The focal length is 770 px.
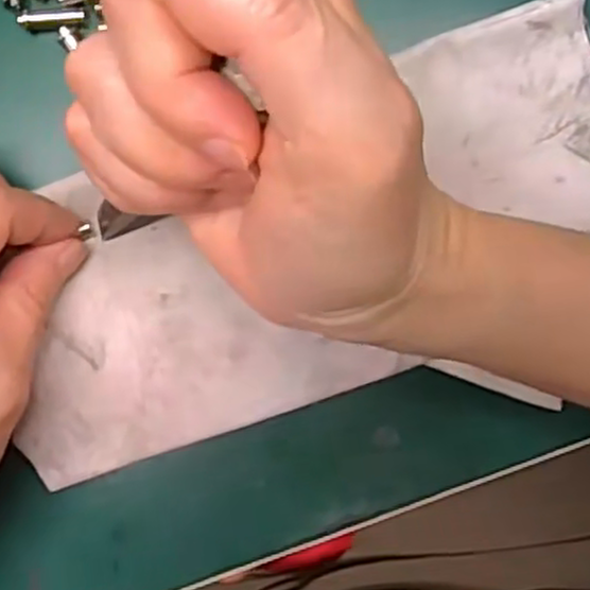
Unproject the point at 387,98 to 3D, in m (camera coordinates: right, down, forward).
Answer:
(0.015, -0.032, 0.125)

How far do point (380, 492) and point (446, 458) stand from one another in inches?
0.84

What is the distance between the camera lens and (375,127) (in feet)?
0.409

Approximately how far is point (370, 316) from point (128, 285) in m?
0.093

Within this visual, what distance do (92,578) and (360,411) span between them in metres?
0.093

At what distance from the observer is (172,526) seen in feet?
0.783

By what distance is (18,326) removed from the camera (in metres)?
0.203

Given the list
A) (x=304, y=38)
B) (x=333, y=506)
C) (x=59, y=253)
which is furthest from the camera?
(x=333, y=506)

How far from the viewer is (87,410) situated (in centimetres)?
23.0

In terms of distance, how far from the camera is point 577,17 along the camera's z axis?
0.225 meters

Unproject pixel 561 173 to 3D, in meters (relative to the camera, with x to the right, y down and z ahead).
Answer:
(0.077, -0.036, 0.233)

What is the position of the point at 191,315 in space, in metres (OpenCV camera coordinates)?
(-0.031, 0.006, 0.231)

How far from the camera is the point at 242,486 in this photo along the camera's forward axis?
23.8 centimetres

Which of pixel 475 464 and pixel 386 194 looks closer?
pixel 386 194

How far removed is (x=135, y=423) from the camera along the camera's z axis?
23.2 centimetres

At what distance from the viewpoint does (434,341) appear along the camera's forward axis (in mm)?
174

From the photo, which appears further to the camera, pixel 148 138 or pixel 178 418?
pixel 178 418

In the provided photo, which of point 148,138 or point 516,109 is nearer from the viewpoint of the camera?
point 148,138

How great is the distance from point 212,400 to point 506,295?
9.8cm

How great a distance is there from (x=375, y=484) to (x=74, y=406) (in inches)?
3.56

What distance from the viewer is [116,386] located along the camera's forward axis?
23.1cm

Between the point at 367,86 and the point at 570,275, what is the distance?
0.075 metres

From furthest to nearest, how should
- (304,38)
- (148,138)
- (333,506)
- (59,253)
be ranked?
(333,506) → (59,253) → (148,138) → (304,38)
